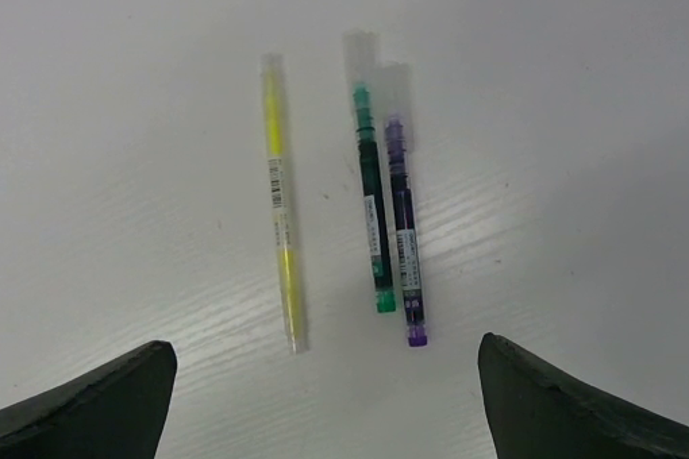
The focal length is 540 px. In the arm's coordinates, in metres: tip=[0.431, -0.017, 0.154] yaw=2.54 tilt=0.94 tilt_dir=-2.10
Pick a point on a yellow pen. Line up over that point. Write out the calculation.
Yellow pen: at (270, 62)
Spot straight below the gripper: (362, 334)
Gap right in the image ≈ -0.044 m
Gap up in the image ≈ 0.141 m
Image right, in the arm's axes = (cos(yaw), sin(yaw)) = (cos(2.54), sin(2.54)) = (-0.824, 0.566)
Image up, in the arm's axes = (-sin(yaw), cos(yaw)) = (-0.566, -0.824)
Move = gap right × image right + gap up × image up = -0.044 × (-0.824, 0.566) + 0.141 × (-0.566, -0.824) = (-0.044, -0.141) m
Target = tip + move = (0.431, -0.017) + (-0.044, -0.141) = (0.387, -0.158) m
Length of the move = √((-0.044)² + (-0.141)²) = 0.148 m
Lined up to begin with (within 0.02 m)? 0.148 ≥ 0.02, so no
